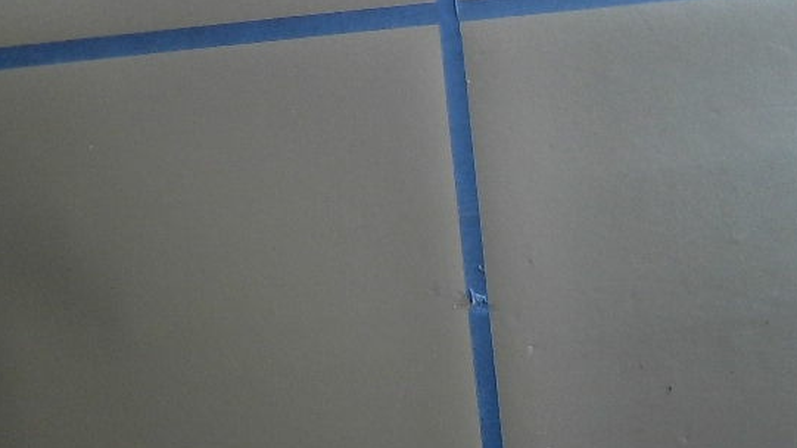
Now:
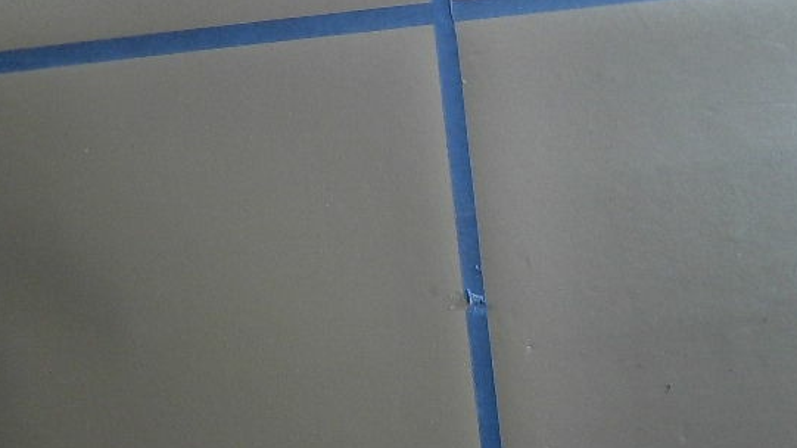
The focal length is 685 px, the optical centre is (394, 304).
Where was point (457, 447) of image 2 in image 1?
[458, 446]
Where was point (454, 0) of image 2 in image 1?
[459, 0]
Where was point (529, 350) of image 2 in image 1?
[531, 350]
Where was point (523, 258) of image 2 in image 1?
[526, 258]
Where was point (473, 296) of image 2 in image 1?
[476, 296]
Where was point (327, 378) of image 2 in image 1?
[329, 376]
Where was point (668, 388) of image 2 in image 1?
[669, 389]
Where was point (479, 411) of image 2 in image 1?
[481, 411]
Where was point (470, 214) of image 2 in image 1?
[474, 214]
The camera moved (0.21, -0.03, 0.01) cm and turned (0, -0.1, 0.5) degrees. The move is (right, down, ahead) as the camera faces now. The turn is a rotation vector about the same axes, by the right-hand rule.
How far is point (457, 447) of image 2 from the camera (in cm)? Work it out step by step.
Match in image 1: (458, 446)
Lens distortion: small
Without the rotation = (458, 446) rotated by (0, 0.1, -0.5) degrees = (460, 445)
Parallax in x = 460 - 457 = 3 px, too small to triangulate
Depth: about 33.1 cm
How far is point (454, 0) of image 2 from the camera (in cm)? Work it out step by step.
Match in image 1: (459, 0)
Lens distortion: small
Without the rotation = (459, 0) rotated by (0, 0.1, -0.5) degrees = (458, -1)
Parallax in x = 458 - 454 = 4 px, too small to triangulate
Depth: about 31.8 cm
